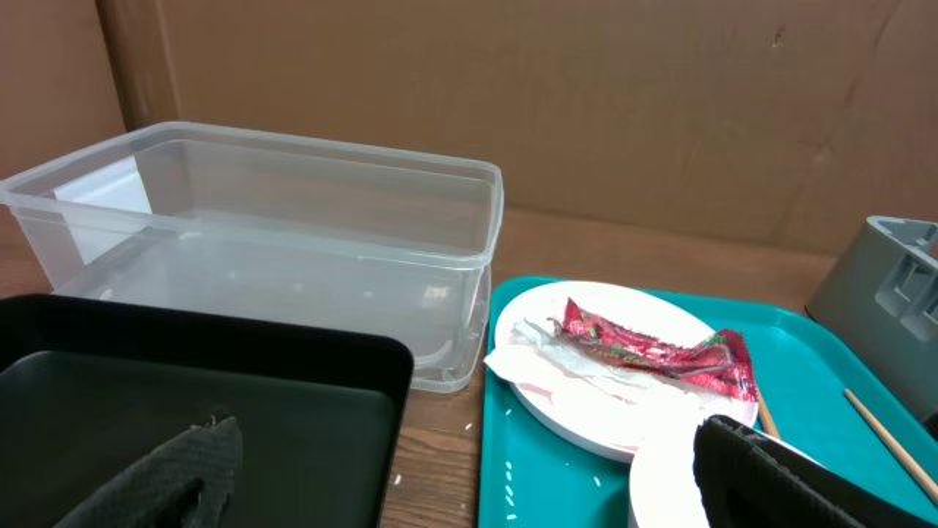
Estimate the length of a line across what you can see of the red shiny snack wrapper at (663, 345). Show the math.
Actual span ≈ 13.1 cm
Opposite edges: (563, 320), (752, 369)
Span in the image = √((752 − 563)² + (369 − 320)²) = 195 px
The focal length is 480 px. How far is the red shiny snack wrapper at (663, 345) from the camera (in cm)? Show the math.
Distance from the camera = focal length × actual span ÷ span in the image = 480 × 13.1 ÷ 195 = 32.2 cm
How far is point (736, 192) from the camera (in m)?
0.581
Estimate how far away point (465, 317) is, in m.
0.302
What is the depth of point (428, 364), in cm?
32.9
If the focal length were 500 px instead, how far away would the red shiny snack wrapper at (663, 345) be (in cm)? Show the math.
Distance from the camera = focal length × actual span ÷ span in the image = 500 × 13.1 ÷ 195 = 33.6 cm
